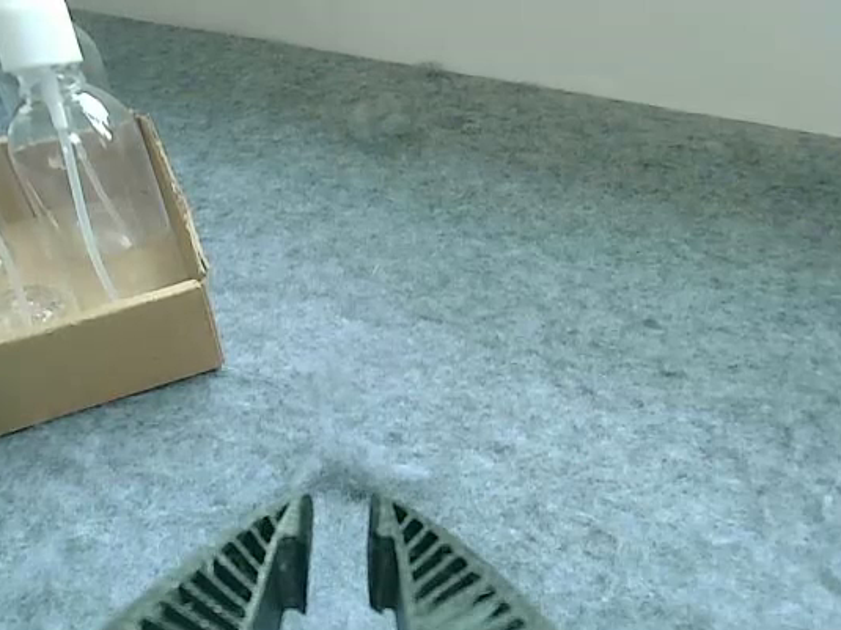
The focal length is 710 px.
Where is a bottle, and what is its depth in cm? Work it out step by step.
Pixel: (76, 145)
Endpoints: (13, 164), (137, 122)
Span in pixels = sqrt((137 - 13)^2 + (164 - 122)^2) = 131 px
Actual span ≈ 4.1 cm
Depth = focal length * actual span / span in pixels = 710 * 4.1 / 131 = 22.2 cm
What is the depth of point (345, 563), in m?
0.21
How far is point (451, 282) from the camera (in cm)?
29.8
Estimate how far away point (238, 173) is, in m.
0.37
